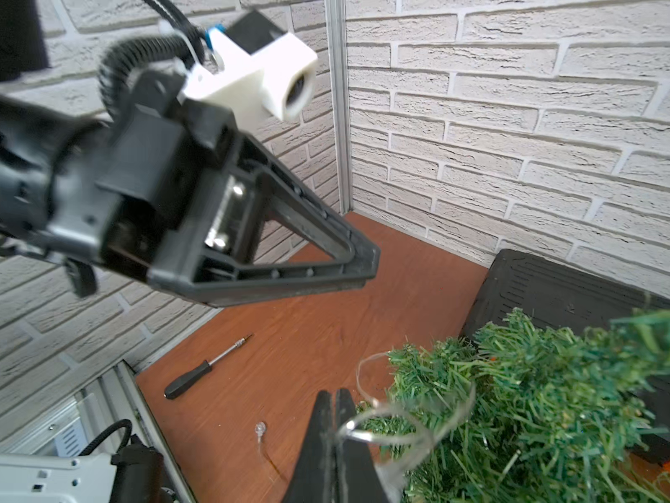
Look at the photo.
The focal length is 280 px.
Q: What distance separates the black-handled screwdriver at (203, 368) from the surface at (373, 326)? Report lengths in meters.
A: Estimated: 0.352 meters.
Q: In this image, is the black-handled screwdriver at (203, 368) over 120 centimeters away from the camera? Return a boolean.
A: False
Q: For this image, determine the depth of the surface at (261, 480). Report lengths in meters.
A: The camera is 0.433 meters from the surface at (261, 480).
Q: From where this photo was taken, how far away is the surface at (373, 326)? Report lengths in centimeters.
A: I'd estimate 60.9 centimeters.
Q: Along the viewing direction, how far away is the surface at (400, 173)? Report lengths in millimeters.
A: Close to 784 millimeters.
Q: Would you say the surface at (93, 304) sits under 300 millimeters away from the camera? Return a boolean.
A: False
